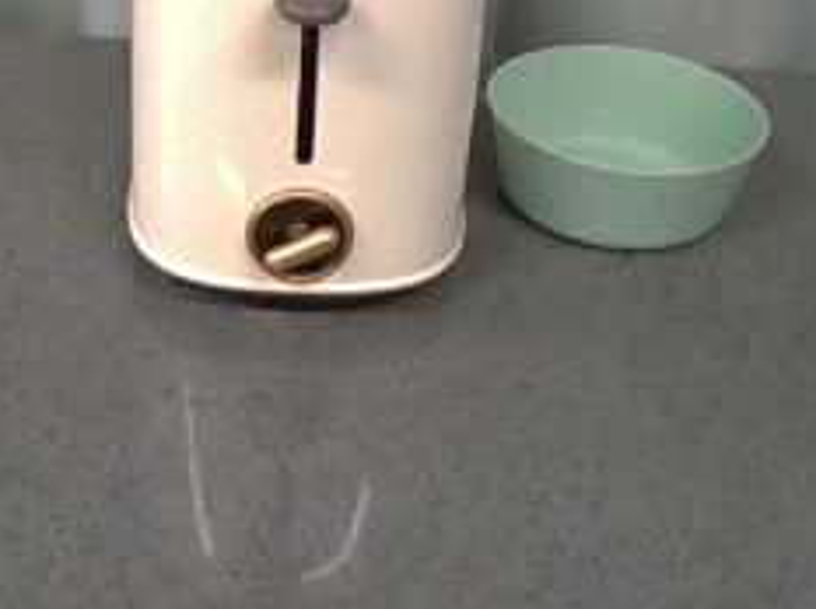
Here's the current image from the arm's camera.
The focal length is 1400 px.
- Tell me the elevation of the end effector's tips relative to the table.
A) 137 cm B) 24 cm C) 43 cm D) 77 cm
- B) 24 cm
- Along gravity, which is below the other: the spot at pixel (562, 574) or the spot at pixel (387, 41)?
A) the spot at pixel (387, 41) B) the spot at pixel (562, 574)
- B) the spot at pixel (562, 574)
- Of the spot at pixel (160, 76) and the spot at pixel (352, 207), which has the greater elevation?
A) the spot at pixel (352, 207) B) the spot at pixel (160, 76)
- B) the spot at pixel (160, 76)
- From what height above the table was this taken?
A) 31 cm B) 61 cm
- A) 31 cm
